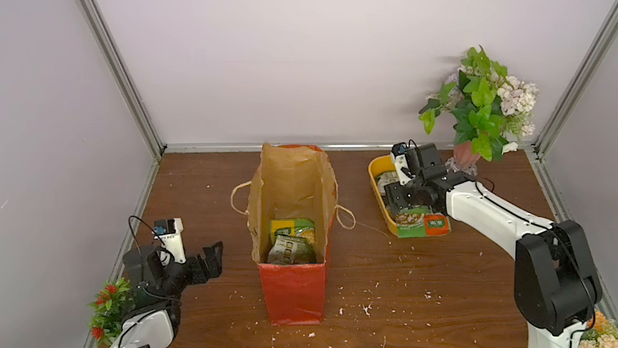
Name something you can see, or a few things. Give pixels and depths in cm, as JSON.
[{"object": "green plant in glass vase", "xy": [482, 98], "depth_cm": 88.8}, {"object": "small red flower plant", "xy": [113, 303], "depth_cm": 75.7}]
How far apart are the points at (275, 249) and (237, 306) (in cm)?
15.8
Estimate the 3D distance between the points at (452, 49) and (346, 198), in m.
0.47
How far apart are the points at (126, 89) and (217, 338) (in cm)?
68.3
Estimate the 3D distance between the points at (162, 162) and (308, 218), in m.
0.53
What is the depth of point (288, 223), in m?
1.05
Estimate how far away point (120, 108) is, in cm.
110.2
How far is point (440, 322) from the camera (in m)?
0.90
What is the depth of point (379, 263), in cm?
98.5
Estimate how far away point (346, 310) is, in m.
0.91
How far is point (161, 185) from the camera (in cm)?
117.0
